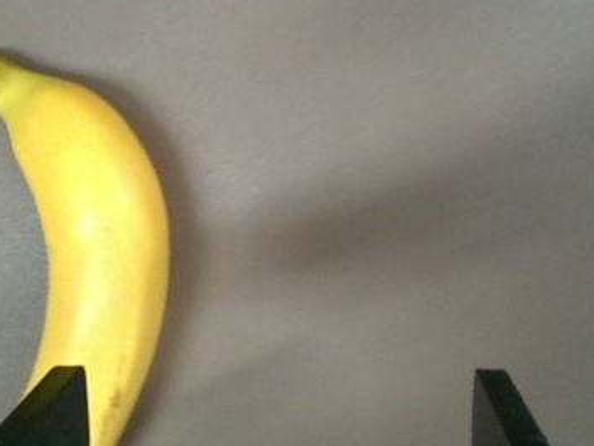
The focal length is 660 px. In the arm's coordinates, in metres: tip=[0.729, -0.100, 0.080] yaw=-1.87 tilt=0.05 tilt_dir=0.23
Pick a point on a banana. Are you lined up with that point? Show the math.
Banana: at (98, 233)
Spot straight below the gripper: (299, 316)
Error right in the picture ≈ -0.060 m
Error up in the picture ≈ 0.038 m
Picture right, in the arm's axes = (cos(yaw), sin(yaw)) = (cos(-1.87), sin(-1.87)) = (-0.295, -0.956)
Picture up, in the arm's axes = (-sin(yaw), cos(yaw)) = (0.956, -0.295)
Move = error right · picture right + error up · picture up = -0.060 · (-0.295, -0.956) + 0.038 · (0.956, -0.295) = (0.054, 0.046) m
New position = tip + move = (0.729, -0.100) + (0.054, 0.046) = (0.783, -0.054) m
Distance to move = √(0.054² + 0.046²) = 0.071 m
Lined up (within 0.02 m)? 0.071 ≥ 0.02, so no
